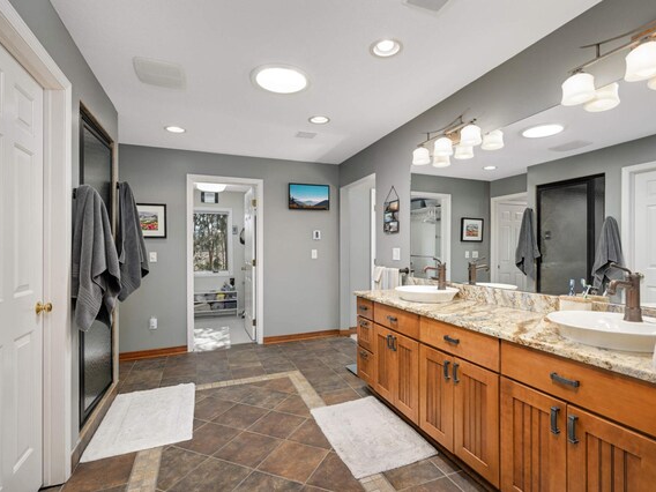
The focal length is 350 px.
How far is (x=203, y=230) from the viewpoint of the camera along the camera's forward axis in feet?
22.8

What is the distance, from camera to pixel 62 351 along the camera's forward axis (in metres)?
1.88

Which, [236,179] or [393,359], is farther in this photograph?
[236,179]

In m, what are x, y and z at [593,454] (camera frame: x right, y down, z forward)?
(0.93, 0.73, 1.17)

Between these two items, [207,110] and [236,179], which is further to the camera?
[236,179]

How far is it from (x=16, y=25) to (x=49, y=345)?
1.46 metres

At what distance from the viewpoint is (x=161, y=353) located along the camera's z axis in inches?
160

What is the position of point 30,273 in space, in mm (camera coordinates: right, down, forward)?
(-1416, 129, 1718)

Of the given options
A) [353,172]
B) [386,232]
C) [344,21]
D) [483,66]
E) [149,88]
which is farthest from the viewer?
[353,172]

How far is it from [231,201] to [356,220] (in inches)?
121

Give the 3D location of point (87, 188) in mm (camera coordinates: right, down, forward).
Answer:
(-1380, -330, 2054)

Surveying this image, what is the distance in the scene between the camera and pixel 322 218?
4.75 m

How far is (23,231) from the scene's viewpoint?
1.65 meters

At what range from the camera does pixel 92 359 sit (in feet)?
7.93

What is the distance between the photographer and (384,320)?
8.47 feet

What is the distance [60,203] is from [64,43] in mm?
852

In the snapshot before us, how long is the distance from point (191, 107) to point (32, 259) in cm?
173

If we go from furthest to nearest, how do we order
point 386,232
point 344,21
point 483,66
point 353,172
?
1. point 353,172
2. point 386,232
3. point 483,66
4. point 344,21

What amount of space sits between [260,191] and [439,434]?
3422mm

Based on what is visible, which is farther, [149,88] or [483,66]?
[149,88]

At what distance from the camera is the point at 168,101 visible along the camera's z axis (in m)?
2.81

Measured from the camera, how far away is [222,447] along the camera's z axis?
2169 mm

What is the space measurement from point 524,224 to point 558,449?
132 centimetres
